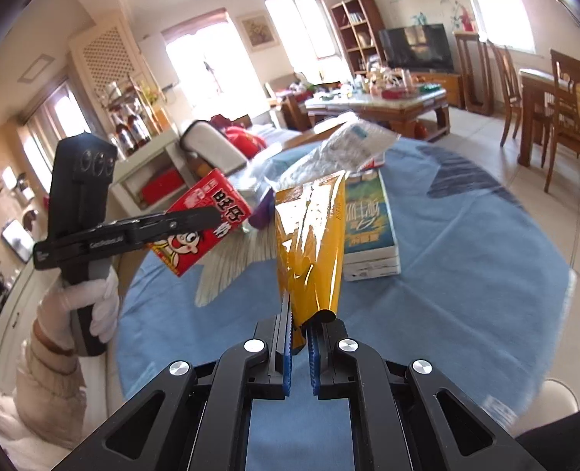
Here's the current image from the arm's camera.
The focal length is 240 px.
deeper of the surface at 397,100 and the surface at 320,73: surface at 320,73
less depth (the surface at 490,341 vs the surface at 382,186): surface at 490,341
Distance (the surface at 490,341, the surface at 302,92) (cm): 362.2
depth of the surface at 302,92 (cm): 302.2
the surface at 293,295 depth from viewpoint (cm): 10.5
